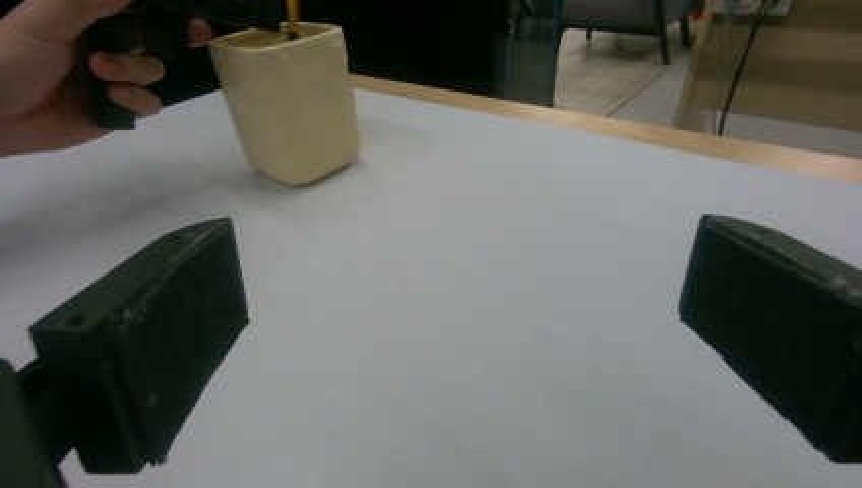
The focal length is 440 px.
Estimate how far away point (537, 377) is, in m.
0.203
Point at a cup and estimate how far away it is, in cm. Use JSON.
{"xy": [283, 76], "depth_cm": 31.1}
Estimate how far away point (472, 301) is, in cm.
24.7
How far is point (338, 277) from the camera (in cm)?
27.2
